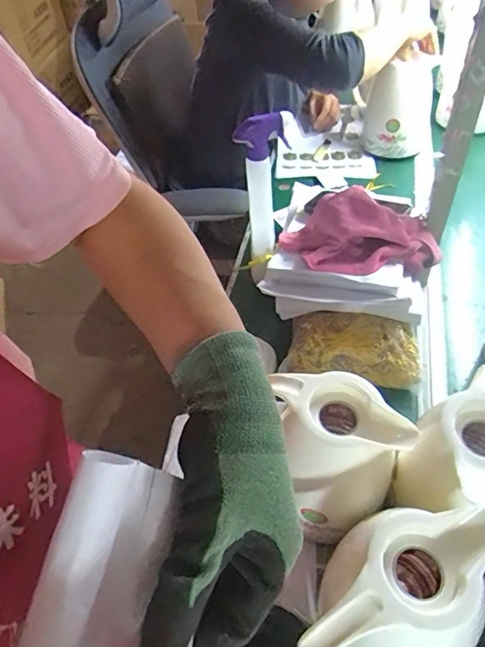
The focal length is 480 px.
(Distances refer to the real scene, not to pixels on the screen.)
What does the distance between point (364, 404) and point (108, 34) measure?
0.976 m

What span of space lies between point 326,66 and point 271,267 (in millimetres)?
433

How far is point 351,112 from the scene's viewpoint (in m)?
1.195

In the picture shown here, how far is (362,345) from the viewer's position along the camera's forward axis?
0.674 meters

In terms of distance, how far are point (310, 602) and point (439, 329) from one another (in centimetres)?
50.0

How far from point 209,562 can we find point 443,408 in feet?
1.059

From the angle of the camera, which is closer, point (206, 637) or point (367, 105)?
point (206, 637)

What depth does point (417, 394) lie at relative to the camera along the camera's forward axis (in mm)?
686

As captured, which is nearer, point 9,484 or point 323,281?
point 9,484

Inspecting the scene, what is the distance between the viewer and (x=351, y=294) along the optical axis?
0.677 m

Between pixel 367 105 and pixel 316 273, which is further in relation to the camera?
pixel 367 105

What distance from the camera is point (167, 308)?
12.43 inches

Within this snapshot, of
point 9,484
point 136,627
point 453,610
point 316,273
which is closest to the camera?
point 136,627

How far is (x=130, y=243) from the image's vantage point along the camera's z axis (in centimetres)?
34.9

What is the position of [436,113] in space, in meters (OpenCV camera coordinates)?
(0.514, -0.557, 1.250)

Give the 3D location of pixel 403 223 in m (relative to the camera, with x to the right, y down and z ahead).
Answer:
(0.236, -0.147, 0.693)

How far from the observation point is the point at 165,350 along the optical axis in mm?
313

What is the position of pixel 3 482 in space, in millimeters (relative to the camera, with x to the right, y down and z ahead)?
(-121, 81, 248)

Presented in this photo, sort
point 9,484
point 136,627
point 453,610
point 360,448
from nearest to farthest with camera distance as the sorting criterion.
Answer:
point 136,627 < point 9,484 < point 453,610 < point 360,448

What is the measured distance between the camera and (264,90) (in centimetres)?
107.8

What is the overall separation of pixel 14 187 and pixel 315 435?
326 millimetres

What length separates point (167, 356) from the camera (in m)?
0.311

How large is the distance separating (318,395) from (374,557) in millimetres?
172
